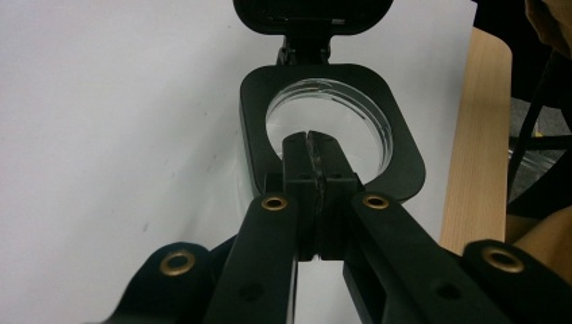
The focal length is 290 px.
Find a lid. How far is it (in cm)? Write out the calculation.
Pixel: (306, 18)
Edges: (240, 18), (381, 18)
Apparent size = 381 - 240 = 141 px
Physical size ≈ 6.7 cm
Distance from the camera = focal length × physical size / apparent size = 290 × 6.7 / 141 = 13.8 cm
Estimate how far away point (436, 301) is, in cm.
4.7
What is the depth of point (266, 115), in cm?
10.9
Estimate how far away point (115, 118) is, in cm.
20.2
